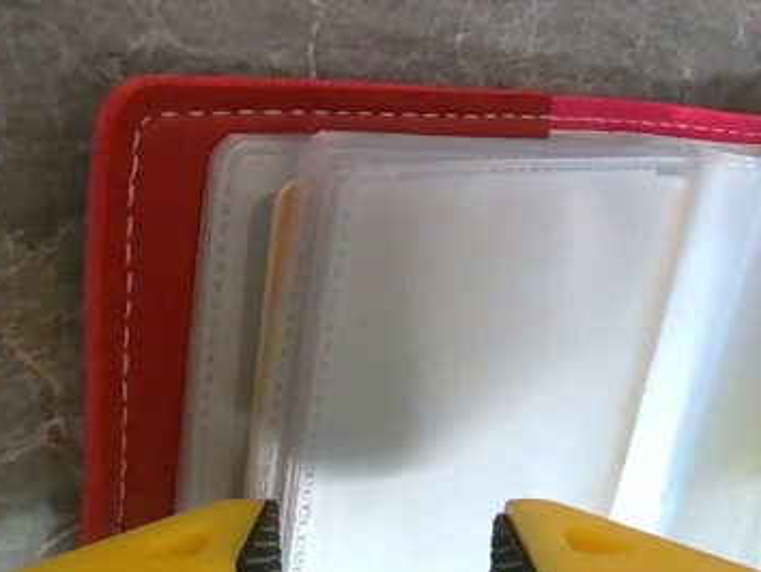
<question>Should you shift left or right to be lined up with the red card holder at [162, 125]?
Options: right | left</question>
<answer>left</answer>
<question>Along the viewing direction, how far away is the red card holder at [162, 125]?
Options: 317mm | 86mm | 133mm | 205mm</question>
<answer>86mm</answer>
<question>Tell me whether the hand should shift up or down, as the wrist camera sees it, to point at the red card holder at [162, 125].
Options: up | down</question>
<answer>up</answer>
